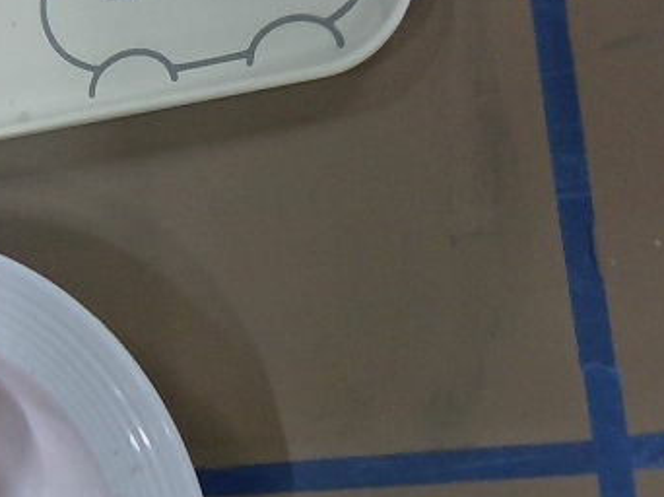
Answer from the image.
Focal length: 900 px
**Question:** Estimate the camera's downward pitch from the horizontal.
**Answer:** 79°.

